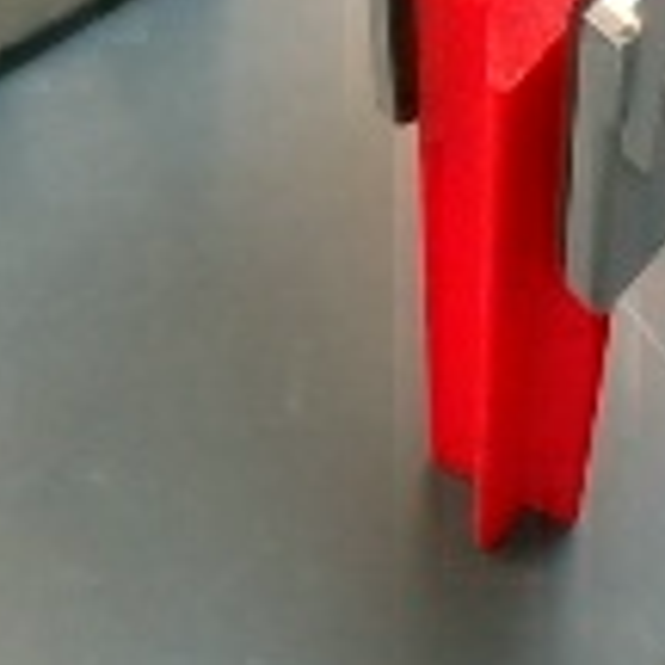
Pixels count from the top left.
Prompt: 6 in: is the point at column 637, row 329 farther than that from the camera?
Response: Yes.

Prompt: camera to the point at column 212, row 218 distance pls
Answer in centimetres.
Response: 25.3 cm.

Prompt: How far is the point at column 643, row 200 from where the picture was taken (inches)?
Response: 5.1 in.

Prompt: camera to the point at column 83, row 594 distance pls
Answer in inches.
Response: 8.3 in.

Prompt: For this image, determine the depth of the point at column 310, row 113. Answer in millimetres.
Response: 266 mm.

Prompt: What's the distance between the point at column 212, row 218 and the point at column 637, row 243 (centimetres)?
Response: 14.0 cm.

